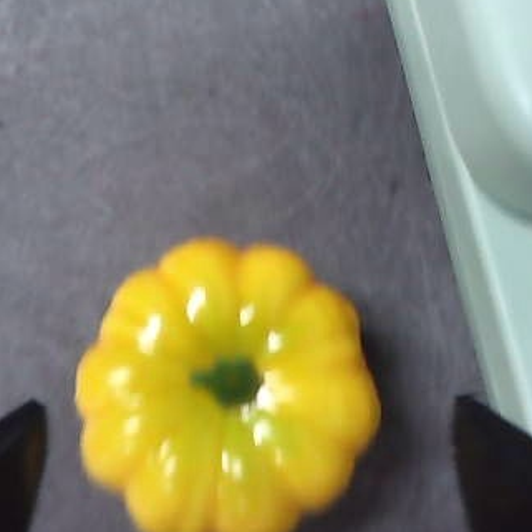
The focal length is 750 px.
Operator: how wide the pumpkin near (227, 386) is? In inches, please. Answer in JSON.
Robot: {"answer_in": 3}
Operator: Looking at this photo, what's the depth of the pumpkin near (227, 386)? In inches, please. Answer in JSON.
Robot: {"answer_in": 7}
